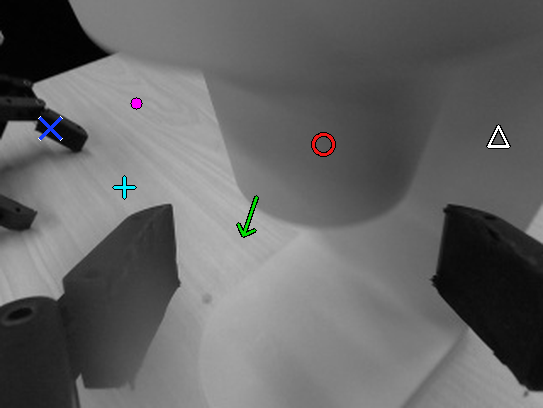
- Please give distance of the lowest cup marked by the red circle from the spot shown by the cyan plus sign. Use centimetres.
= 25.4
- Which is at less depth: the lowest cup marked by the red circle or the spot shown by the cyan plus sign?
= lowest cup marked by the red circle
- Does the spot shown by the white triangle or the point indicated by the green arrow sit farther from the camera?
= point indicated by the green arrow
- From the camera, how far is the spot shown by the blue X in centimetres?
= 32.3
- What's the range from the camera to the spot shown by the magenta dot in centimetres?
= 40.9
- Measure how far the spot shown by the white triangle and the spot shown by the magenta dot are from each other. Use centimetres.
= 37.7
